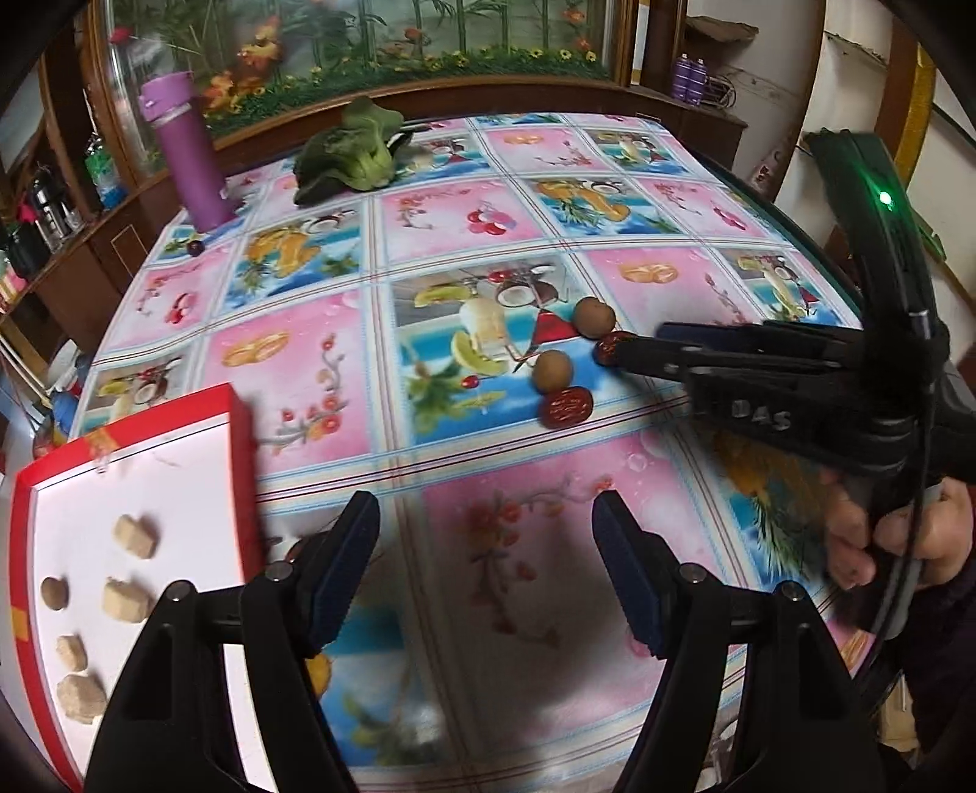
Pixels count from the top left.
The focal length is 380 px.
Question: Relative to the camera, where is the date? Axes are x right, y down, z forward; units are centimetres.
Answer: (6.7, -2.9, 19.6)

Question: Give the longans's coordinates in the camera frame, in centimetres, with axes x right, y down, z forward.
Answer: (3.3, -1.5, 18.1)

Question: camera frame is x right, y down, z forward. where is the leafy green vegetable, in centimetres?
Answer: (-12.7, -23.8, 28.6)

